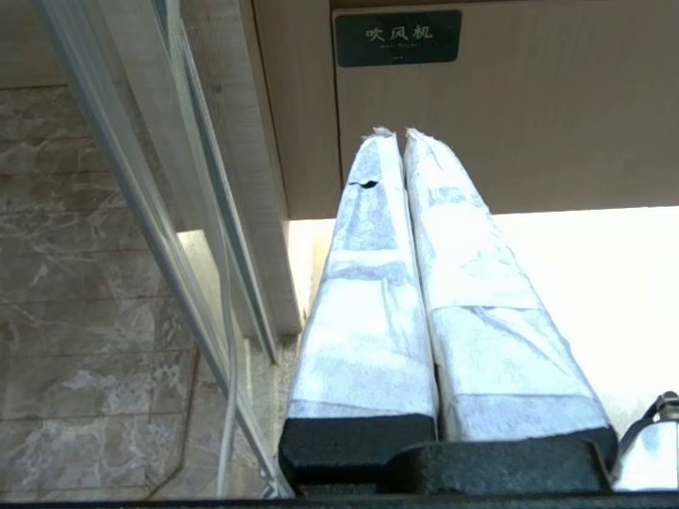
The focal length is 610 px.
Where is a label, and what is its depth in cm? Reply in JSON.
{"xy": [397, 37], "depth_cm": 49.1}
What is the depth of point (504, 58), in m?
0.512
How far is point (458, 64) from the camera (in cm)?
51.5
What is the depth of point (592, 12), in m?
0.482
